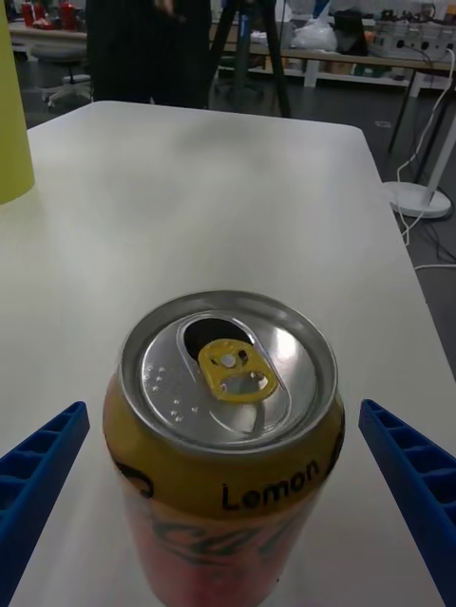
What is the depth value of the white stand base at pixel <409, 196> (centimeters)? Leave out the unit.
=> 233.7
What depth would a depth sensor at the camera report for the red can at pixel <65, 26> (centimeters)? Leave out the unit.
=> 220.5
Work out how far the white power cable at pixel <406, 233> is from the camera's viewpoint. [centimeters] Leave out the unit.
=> 210.0
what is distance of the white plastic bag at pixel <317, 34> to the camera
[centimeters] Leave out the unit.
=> 226.0
